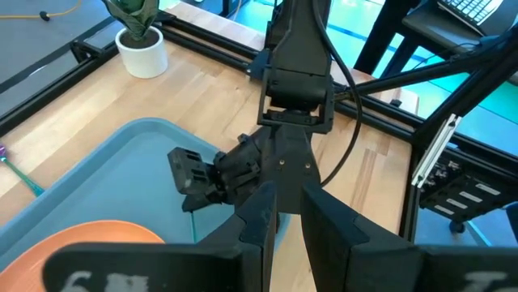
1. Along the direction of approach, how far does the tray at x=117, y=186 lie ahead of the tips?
30 centimeters.
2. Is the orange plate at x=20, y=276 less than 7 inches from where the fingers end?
No.
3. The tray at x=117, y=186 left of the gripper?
Yes.
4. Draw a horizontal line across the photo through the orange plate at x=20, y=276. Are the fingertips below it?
No.
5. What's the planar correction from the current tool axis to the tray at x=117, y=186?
26 centimeters to the left, 16 centimeters down.
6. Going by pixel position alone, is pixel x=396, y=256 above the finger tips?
No.
